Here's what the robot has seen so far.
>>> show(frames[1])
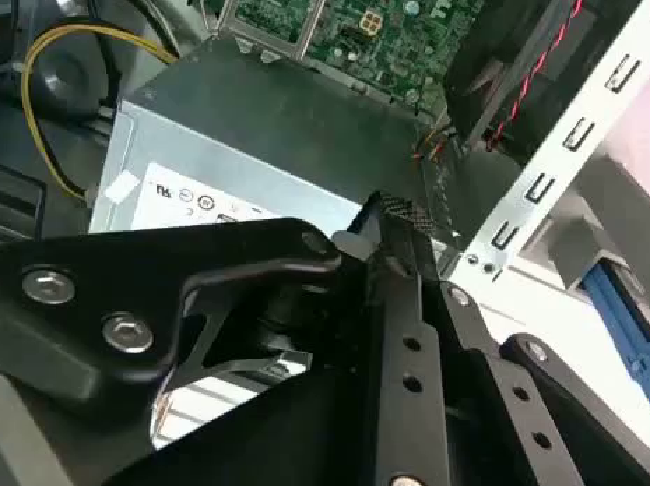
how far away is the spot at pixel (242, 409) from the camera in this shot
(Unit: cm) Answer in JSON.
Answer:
{"answer_cm": 7.6}
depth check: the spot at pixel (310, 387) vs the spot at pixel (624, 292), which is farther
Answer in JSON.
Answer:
{"answer": "spot at pixel (624, 292)"}
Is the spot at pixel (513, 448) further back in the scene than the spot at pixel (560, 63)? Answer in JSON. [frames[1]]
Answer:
{"answer": false}
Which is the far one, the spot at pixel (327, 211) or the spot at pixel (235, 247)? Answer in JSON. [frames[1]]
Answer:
{"answer": "spot at pixel (327, 211)"}
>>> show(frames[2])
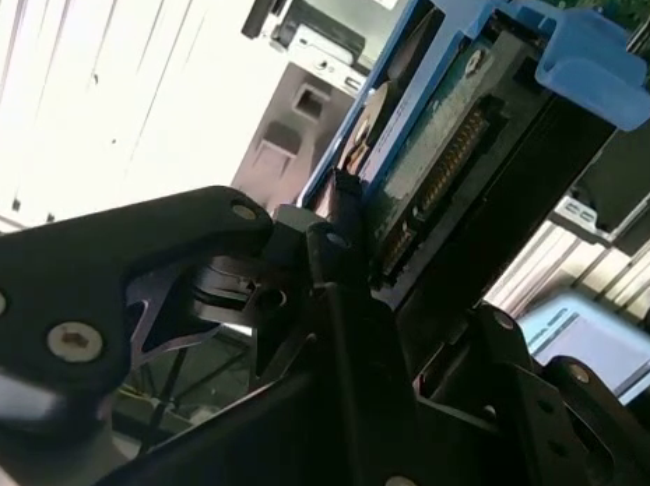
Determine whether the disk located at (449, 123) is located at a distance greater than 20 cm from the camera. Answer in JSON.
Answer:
{"answer": false}
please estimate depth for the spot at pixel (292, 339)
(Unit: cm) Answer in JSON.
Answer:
{"answer_cm": 10.1}
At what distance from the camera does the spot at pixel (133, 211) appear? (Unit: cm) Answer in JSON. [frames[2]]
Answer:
{"answer_cm": 9.7}
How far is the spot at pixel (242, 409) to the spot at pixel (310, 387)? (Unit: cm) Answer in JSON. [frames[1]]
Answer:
{"answer_cm": 1.3}
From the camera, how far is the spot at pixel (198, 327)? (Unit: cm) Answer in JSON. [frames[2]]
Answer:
{"answer_cm": 10.9}
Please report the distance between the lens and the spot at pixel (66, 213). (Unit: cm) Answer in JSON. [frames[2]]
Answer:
{"answer_cm": 66.9}
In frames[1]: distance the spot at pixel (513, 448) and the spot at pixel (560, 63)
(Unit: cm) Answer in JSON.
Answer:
{"answer_cm": 14.5}
